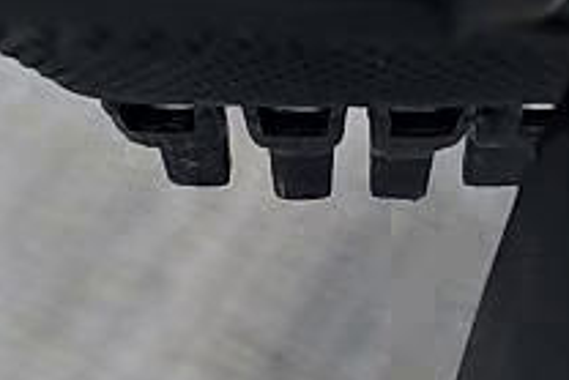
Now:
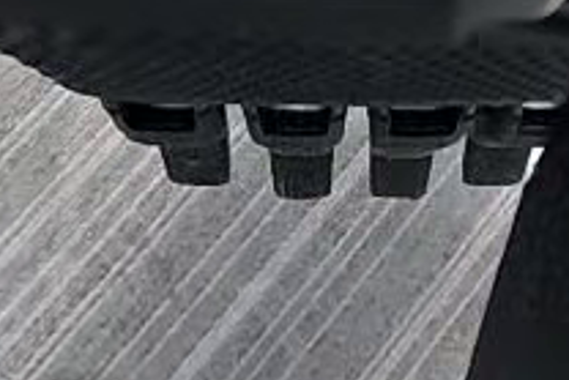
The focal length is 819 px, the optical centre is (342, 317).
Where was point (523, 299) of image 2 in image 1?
on the gripper
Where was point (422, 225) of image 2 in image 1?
hidden
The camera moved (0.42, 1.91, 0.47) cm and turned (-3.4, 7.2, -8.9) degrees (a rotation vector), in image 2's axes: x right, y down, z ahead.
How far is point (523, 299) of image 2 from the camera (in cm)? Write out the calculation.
Match in image 1: it moves with the camera, so can't triangulate
Depth by eye ≈ 6.1 cm
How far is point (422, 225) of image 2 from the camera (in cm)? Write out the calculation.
Match in image 1: hidden, so can't triangulate
Depth by eye ≈ 66.5 cm
